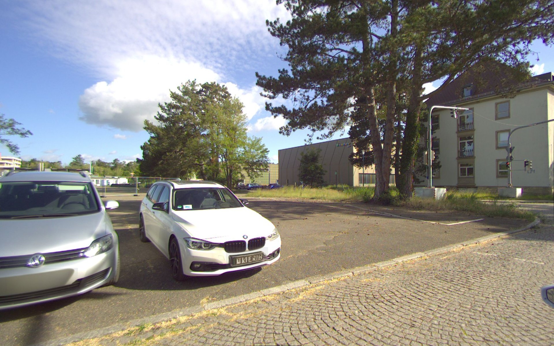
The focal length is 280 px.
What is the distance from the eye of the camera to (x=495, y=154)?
3567 centimetres

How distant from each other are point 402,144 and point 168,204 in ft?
49.5

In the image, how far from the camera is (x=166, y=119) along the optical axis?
157 ft

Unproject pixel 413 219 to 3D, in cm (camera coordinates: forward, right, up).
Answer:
(1024, 486, -155)

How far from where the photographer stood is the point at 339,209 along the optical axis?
503 inches

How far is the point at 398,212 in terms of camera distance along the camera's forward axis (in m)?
12.0

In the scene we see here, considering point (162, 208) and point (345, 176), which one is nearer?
point (162, 208)

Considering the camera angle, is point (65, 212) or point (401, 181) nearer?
point (65, 212)

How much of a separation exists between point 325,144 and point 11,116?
5491cm

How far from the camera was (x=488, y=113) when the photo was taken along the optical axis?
36284 mm

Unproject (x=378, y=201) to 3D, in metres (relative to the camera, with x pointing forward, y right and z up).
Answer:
(16.51, 5.80, -1.49)

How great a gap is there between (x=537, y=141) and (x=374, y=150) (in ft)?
92.1

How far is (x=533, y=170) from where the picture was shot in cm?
3256

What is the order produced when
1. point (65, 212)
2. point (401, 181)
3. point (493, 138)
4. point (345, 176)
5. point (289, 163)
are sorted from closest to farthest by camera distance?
point (65, 212) → point (401, 181) → point (493, 138) → point (345, 176) → point (289, 163)

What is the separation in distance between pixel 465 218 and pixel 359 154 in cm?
3355

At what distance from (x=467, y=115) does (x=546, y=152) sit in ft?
39.4

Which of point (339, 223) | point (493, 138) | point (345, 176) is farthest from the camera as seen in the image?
point (345, 176)

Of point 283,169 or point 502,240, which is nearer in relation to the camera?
point 502,240

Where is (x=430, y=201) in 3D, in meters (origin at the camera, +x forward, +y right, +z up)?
(15.73, 8.41, -1.38)

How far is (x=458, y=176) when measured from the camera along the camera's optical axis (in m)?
39.2

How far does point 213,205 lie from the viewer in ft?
17.9

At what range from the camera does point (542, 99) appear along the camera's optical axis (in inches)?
1258

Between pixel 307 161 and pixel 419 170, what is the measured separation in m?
17.3
